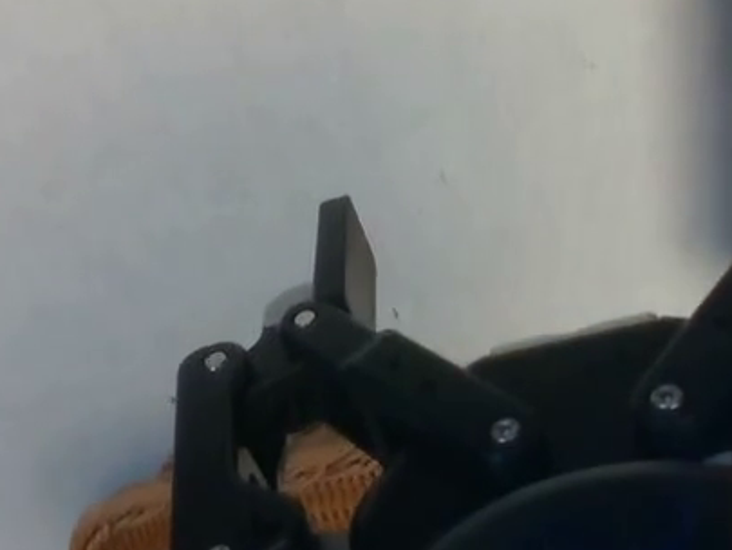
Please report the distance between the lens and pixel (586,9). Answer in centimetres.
40.6 centimetres
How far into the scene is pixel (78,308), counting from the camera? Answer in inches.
19.0 inches
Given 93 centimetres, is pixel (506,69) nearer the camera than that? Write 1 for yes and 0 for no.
1
